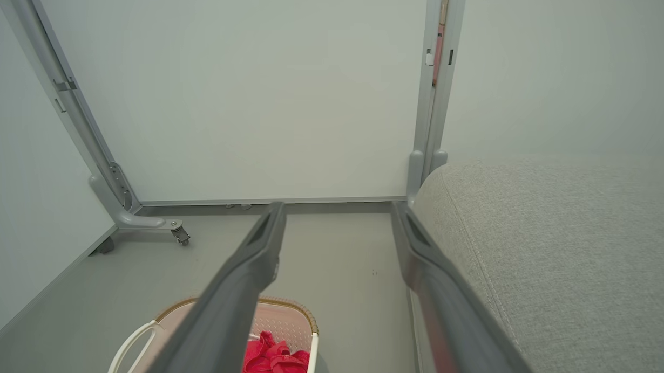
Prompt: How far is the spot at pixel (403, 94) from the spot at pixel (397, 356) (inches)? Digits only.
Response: 24.1

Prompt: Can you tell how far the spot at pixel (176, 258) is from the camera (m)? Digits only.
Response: 0.792

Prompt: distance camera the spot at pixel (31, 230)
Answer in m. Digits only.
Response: 0.579

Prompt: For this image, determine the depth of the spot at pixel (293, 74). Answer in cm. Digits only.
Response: 68.9

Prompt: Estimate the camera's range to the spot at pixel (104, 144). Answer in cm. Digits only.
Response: 81.1

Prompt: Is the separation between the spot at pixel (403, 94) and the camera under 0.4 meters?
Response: No.

